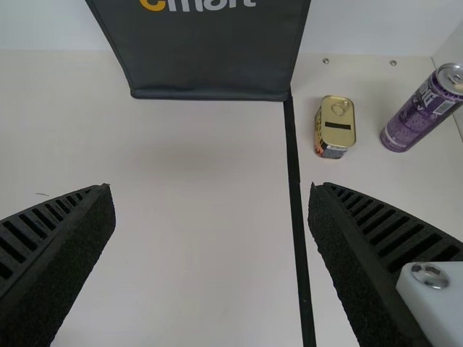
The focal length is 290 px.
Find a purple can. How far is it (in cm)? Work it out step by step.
Position in the image: (423, 108)
Opposite edges: (413, 94), (440, 122)
Span in pixels = √((440 - 413)² + (122 - 94)²) = 39 px
Physical span ≈ 5.5 cm
Distance = focal length · physical span / span in pixels = 290 · 5.5 / 39 = 40.9 cm
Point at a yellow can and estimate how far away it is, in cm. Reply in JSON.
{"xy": [334, 126], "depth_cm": 46.0}
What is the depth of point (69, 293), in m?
0.081
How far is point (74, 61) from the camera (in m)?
0.575
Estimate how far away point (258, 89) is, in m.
0.520
